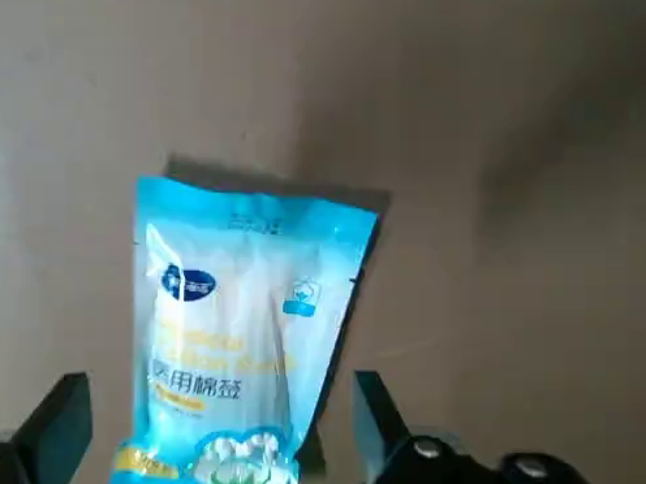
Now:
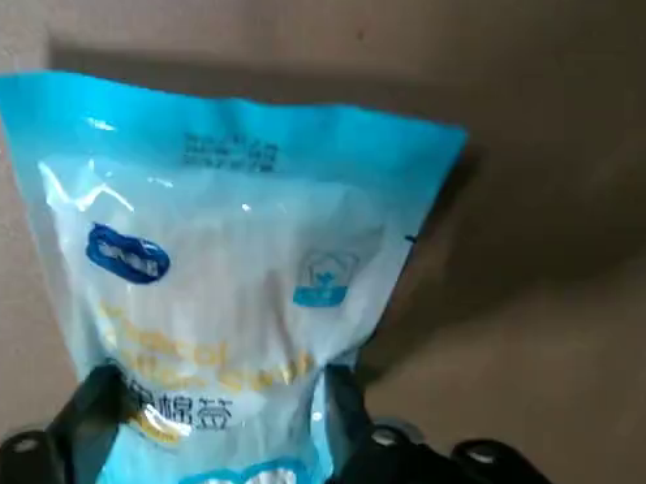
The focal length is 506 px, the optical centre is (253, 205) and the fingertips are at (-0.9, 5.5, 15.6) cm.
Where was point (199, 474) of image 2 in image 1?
[215, 432]
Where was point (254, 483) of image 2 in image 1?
[248, 443]
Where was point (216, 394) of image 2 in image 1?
[232, 376]
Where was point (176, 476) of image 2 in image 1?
[202, 432]
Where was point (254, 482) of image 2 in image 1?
[248, 442]
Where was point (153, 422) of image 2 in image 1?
[188, 396]
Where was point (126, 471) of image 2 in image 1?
[162, 434]
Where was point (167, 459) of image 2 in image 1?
[194, 422]
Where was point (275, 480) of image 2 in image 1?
[263, 442]
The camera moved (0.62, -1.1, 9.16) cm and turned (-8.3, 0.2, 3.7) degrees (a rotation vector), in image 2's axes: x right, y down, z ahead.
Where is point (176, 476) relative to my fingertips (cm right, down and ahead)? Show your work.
Same point in image 1: (202, 432)
Lens distortion: small
Corrected for the turn = (202, 432) rotated by (8.3, -0.2, -3.7) degrees = (215, 352)
Parallax in y = 352 - 476 = -124 px
Pixels from centre = 352 - 205 = 147 px
Depth = (focal length × move down - pixels from centre × move ahead) / parallax = (506 × (-1.1) - 147 × 9.16) / (-124) = (-556.6 - 1346.52) / (-124) = -1903.12 / (-124) = 15.3 cm
Right of the camera ≈ -2.4 cm
Down from the camera ≈ 8.3 cm
From the fingertips = (right, down, depth) - fingertips = (-2.4, 8.3, 15.3) - (-0.9, 5.5, 15.6) = (-1.5, 2.8, -0.3) cm
Is that point where the fingertips would close? no
